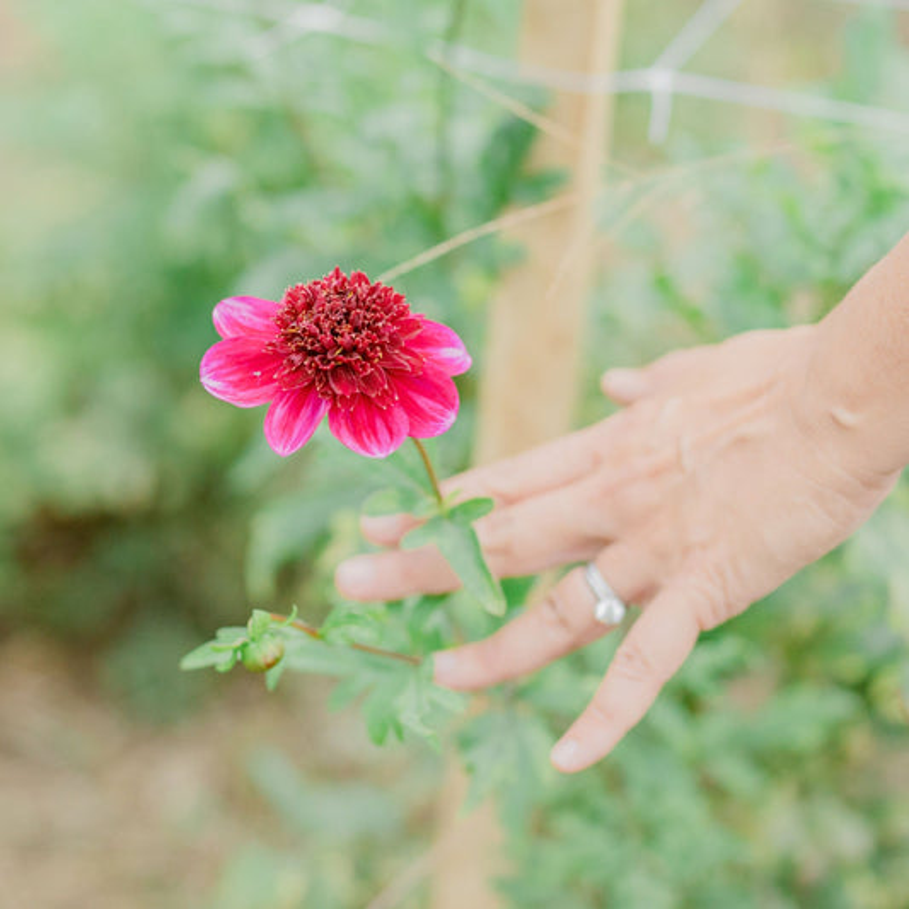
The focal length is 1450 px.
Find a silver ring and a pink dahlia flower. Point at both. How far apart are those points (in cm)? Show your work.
Silver ring: pixel (604, 597), depth ≈ 48.5 cm
Pink dahlia flower: pixel (336, 364), depth ≈ 41.5 cm
Difference across the image ≈ 11.2 cm
Depth difference = 48.5 - 41.5 = 7.0 cm
Total distance = sqrt(difference across the image^2 + depth difference^2) = sqrt(11.2^2 + 7.0^2) = 13.2 cm
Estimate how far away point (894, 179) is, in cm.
57.9
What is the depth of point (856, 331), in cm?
43.5
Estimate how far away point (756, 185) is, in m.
0.637
